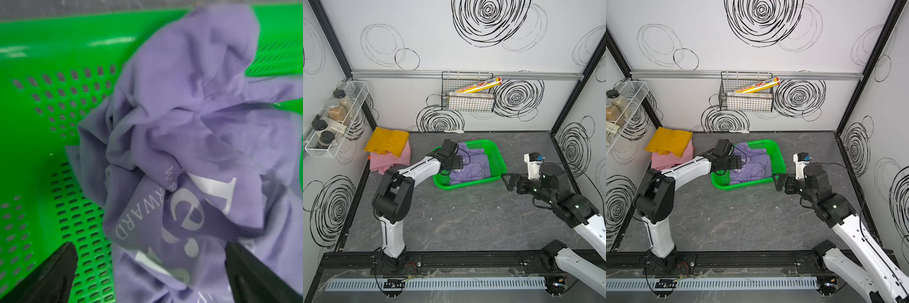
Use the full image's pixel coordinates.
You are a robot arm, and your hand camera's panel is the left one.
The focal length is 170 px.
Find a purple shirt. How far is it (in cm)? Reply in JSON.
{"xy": [197, 131], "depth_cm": 13.3}
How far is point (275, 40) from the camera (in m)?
0.119
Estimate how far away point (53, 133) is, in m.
0.132
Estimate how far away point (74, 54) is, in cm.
8.7
